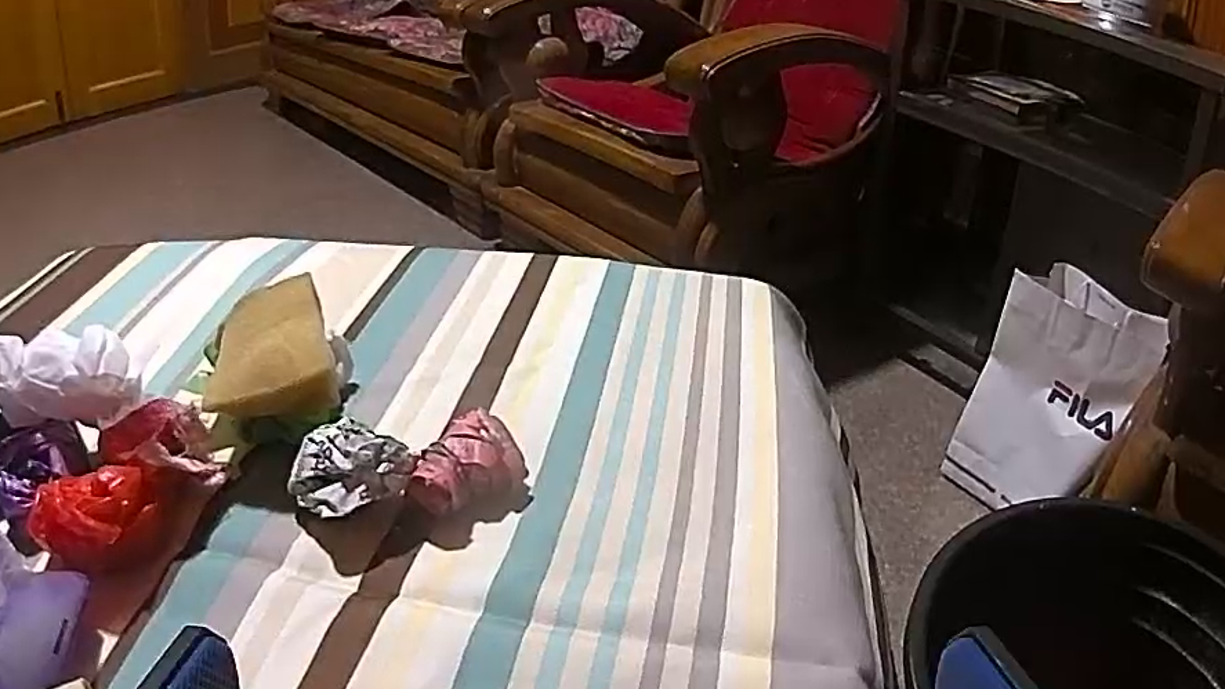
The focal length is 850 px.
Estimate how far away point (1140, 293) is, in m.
1.139
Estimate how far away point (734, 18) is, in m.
1.954
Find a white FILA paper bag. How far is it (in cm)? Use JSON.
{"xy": [1054, 390], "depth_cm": 118.0}
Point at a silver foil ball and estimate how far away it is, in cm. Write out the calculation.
Location: (344, 461)
Edges: (327, 519), (371, 428)
Size in the image = √((371 - 327)² + (519 - 428)²) = 101 px
Real size ≈ 4.3 cm
Distance from the camera = focal length × real size / size in the image = 850 × 4.3 / 101 = 36.2 cm
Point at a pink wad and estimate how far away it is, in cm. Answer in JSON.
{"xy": [470, 456], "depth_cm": 36.7}
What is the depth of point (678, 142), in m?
1.458
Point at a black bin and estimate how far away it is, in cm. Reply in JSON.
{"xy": [1140, 655], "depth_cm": 39.0}
